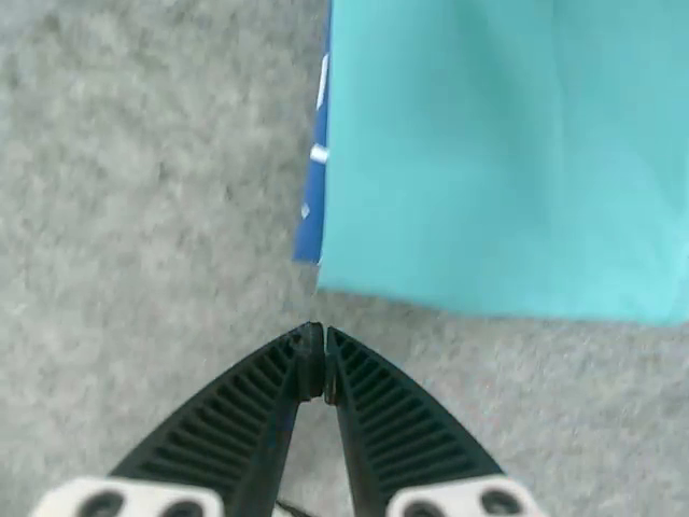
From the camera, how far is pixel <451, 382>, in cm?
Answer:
Depth: 25.4 cm.
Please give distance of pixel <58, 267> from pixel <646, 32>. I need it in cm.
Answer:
The distance is about 26.2 cm.
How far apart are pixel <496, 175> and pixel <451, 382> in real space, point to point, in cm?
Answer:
About 12.1 cm.
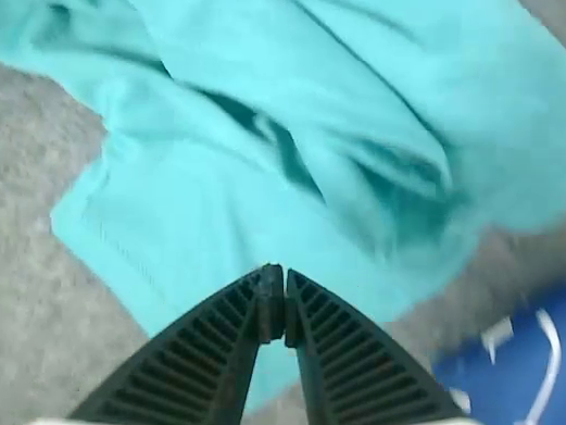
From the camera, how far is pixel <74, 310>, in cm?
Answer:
Depth: 20.8 cm.
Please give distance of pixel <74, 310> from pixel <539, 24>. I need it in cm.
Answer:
The distance is about 21.5 cm.
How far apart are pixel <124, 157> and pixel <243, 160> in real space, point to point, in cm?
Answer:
About 4.6 cm.
